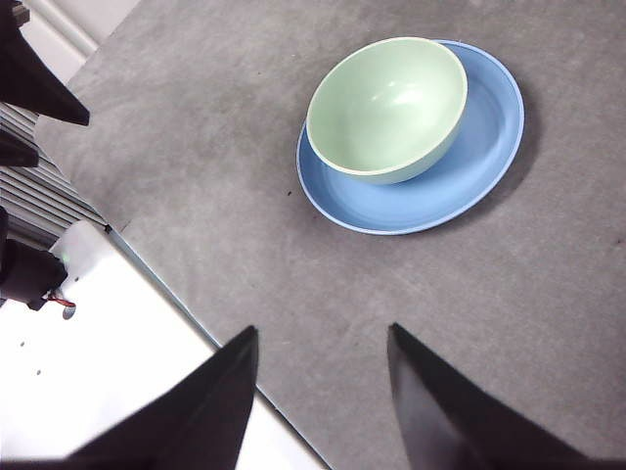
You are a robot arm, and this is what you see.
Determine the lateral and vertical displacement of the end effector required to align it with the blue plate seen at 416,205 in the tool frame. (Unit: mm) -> Right 82 mm, then down 42 mm
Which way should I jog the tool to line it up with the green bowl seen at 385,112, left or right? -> Right
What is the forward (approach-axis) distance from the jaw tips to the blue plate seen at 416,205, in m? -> 0.258 m
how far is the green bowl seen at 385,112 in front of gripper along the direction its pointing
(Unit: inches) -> 12.8 in
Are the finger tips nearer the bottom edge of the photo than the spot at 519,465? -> No
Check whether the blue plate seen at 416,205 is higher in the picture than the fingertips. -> Yes
